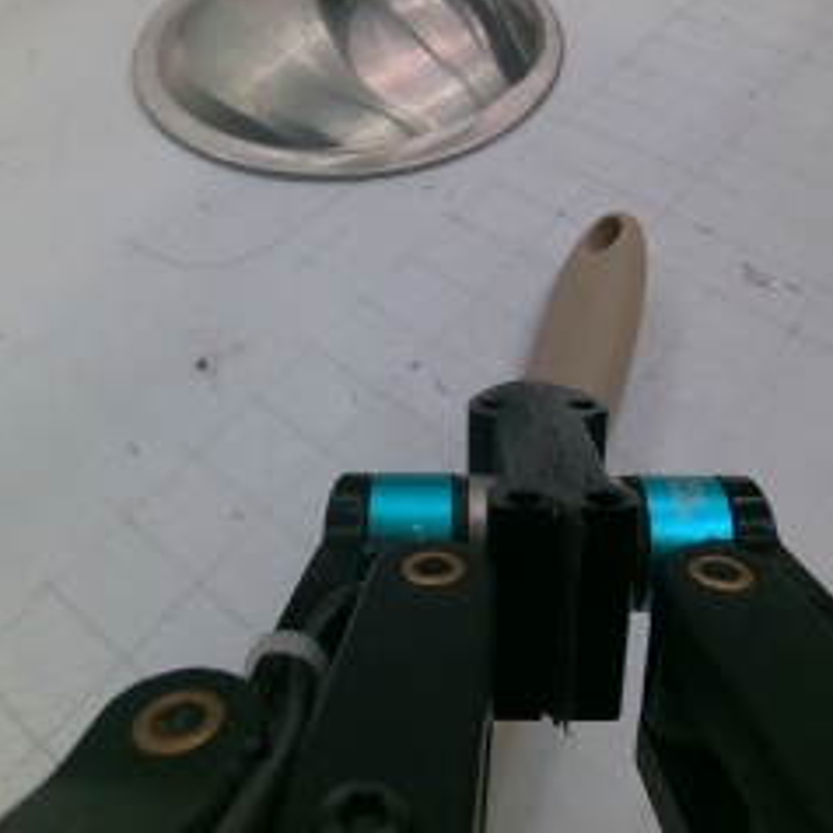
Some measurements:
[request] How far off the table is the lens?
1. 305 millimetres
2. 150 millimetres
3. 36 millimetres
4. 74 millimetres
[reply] 2. 150 millimetres
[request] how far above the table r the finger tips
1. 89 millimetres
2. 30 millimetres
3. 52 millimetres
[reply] 3. 52 millimetres
